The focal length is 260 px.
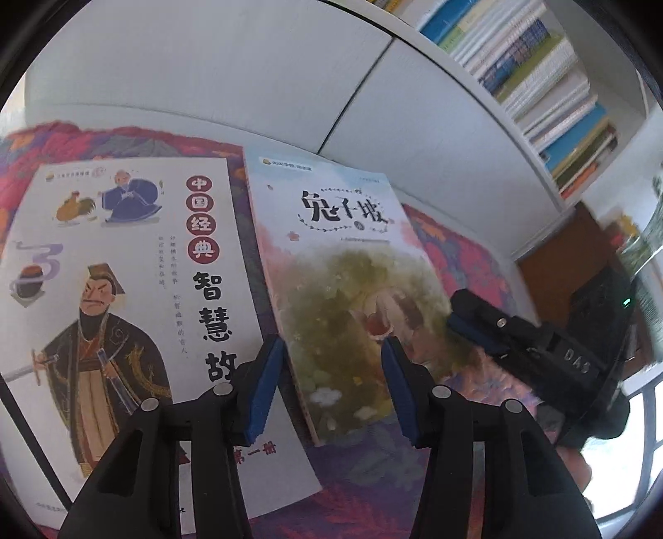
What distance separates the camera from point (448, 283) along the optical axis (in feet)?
0.783

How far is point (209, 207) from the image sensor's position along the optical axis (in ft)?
0.477

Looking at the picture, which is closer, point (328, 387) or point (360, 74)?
point (328, 387)

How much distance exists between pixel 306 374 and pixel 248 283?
5.8cm

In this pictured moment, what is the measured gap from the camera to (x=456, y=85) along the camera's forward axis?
0.202 metres

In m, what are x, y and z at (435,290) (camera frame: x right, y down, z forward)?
(0.097, 0.012, 0.218)

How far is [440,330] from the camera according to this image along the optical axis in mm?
192

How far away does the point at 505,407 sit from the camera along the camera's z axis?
60 mm

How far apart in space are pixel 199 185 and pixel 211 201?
1.8 cm

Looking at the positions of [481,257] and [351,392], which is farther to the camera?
[481,257]

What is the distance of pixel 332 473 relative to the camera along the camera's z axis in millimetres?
99

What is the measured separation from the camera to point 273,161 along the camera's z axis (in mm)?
201

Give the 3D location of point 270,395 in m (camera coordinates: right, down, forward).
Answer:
(-0.024, 0.049, 0.094)

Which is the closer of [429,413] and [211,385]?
[429,413]

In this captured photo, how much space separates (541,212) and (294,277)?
0.515 meters

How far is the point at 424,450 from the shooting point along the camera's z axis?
5.02 inches

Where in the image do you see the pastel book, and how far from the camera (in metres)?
(352,299), 0.164 metres

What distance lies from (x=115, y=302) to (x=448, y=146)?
0.367 metres

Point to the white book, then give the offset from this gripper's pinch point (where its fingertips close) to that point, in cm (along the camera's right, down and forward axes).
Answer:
(124,299), offset (-9.7, -2.4, -3.8)
